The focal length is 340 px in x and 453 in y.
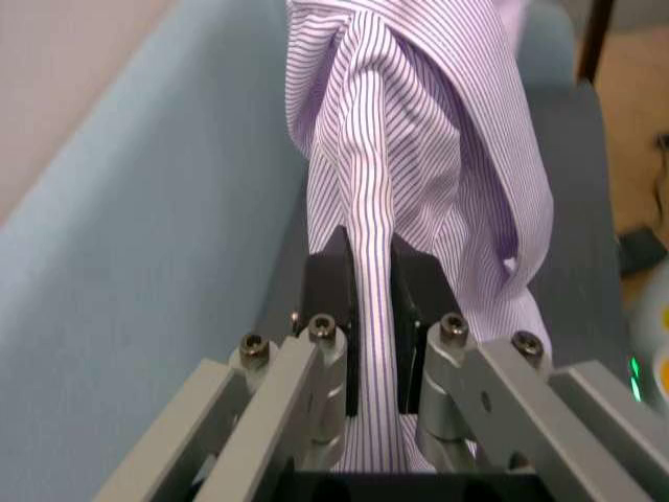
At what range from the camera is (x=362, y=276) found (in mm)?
122

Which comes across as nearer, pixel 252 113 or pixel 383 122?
pixel 383 122

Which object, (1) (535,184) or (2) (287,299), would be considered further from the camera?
(2) (287,299)

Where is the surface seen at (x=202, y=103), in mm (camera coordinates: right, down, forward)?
(-234, -203, 608)

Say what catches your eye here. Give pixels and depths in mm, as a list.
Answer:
- striped shirt (418, 126): 154 mm

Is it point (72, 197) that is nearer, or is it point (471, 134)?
point (471, 134)

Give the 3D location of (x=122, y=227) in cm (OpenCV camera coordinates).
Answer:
(-30.4, -2.8, 48.8)

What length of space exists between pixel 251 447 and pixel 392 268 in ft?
0.24

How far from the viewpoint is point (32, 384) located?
0.39 meters

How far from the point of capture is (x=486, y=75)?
157 mm

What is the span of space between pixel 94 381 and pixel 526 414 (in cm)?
53.8

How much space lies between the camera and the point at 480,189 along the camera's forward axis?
0.17 meters

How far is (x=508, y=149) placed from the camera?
0.536 feet

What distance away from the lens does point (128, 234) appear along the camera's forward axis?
0.49 meters

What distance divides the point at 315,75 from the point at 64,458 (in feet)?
1.59

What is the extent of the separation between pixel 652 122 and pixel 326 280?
1.40 meters

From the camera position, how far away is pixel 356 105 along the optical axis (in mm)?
144

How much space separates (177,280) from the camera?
0.56 meters
